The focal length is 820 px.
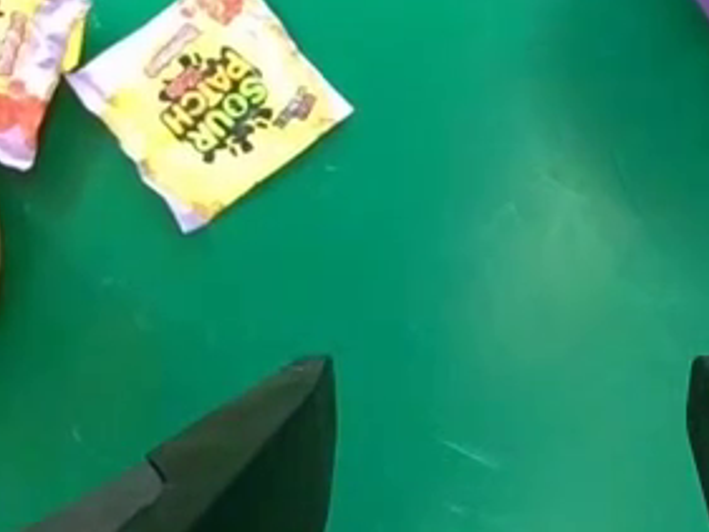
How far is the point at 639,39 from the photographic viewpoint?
1.026 feet

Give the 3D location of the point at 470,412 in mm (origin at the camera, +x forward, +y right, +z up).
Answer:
(302, 44, -54)

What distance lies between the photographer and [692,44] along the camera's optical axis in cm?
31.0

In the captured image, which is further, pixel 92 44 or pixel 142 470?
pixel 92 44

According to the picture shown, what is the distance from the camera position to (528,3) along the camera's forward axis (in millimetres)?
319

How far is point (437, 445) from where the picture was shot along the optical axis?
0.30 meters

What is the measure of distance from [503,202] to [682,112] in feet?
0.26

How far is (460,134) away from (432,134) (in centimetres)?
1.1

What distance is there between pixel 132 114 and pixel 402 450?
16.0 centimetres

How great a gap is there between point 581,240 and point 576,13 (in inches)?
3.62

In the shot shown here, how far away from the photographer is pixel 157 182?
313 millimetres

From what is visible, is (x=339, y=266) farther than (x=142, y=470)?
Yes

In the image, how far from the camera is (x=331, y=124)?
316 millimetres

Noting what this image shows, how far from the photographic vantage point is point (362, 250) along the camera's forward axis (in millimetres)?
313

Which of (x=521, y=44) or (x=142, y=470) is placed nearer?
(x=142, y=470)

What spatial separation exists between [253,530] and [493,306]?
0.24 meters

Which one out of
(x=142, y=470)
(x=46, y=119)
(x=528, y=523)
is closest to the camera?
(x=142, y=470)

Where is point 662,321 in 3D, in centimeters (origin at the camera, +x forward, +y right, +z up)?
(29.8, 11.7, -2.1)

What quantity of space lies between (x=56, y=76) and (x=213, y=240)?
0.08 meters

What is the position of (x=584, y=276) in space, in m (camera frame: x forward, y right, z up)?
(0.303, 0.088, -0.004)

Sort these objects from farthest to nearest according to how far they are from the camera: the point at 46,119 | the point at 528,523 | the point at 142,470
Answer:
the point at 46,119 > the point at 528,523 > the point at 142,470

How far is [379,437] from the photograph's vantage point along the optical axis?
304mm

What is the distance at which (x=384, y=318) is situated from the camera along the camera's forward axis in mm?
309
